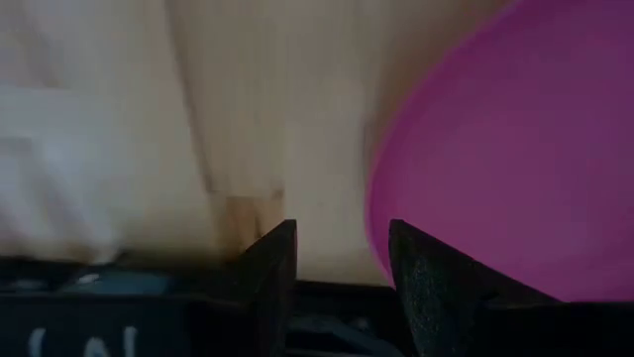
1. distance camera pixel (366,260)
21.6 centimetres.
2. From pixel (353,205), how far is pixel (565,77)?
11.7 centimetres.
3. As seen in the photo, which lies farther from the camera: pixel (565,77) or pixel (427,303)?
Pixel (565,77).
